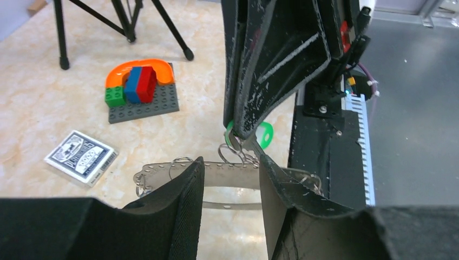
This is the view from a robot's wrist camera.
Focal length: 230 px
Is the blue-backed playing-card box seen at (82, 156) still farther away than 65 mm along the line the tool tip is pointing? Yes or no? Yes.
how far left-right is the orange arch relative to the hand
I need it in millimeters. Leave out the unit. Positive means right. -225
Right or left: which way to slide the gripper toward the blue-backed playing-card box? left
